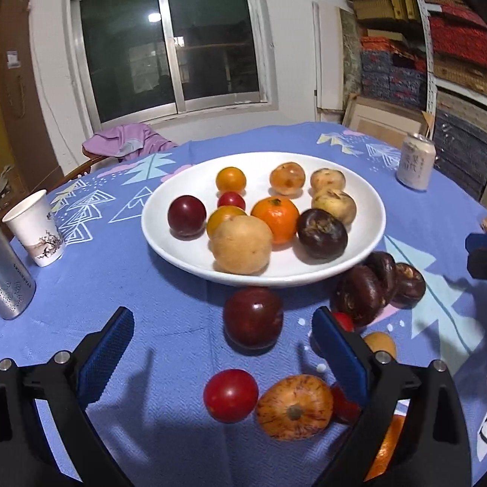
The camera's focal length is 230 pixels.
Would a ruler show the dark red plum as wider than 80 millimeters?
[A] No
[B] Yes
[A] No
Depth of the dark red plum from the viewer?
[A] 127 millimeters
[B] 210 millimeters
[A] 127 millimeters
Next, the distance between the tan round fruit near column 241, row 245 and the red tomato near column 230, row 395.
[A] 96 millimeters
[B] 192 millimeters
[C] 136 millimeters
[A] 96 millimeters
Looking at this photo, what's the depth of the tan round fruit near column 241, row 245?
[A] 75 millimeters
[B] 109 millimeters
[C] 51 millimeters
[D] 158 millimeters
[D] 158 millimeters
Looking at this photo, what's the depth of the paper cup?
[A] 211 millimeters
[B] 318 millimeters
[A] 211 millimeters
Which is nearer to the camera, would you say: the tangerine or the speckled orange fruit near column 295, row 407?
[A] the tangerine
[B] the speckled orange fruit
[B] the speckled orange fruit
